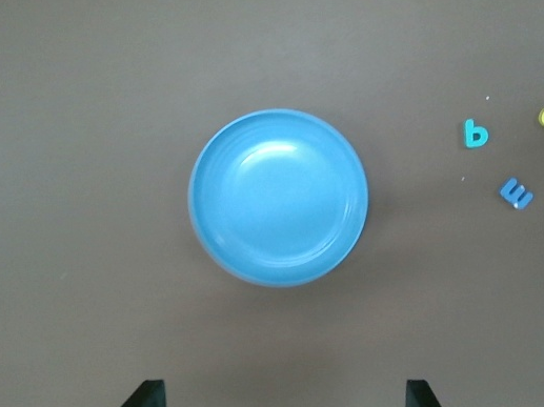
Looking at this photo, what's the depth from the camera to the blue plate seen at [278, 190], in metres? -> 0.468
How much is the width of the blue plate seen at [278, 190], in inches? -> 7.8
